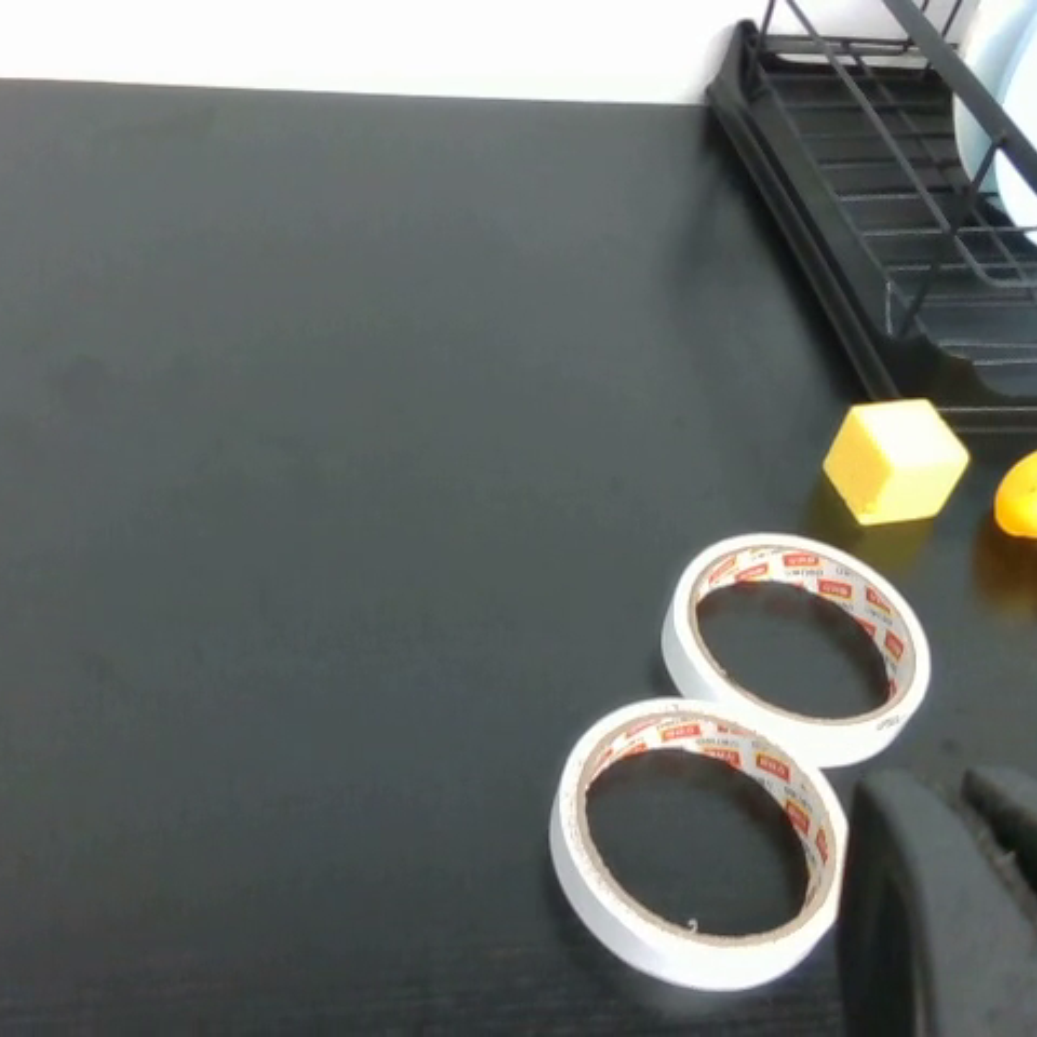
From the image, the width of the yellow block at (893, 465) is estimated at 50 mm.
